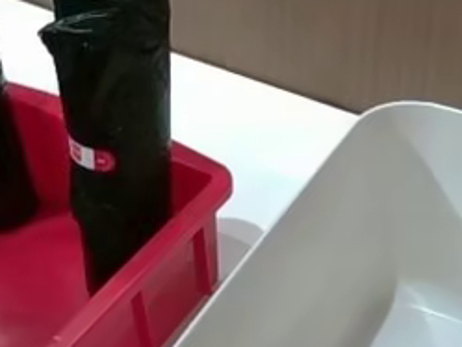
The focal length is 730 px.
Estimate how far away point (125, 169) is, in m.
0.326
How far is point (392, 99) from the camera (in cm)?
50.6
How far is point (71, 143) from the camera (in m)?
0.325
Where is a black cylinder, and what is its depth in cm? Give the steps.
Location: (108, 36)
Opposite edges: (67, 131), (169, 131)
Span in the image = 169 - 67 = 102 px
True span ≈ 4.3 cm
Depth = focal length × true span / span in the image = 730 × 4.3 / 102 = 30.8 cm
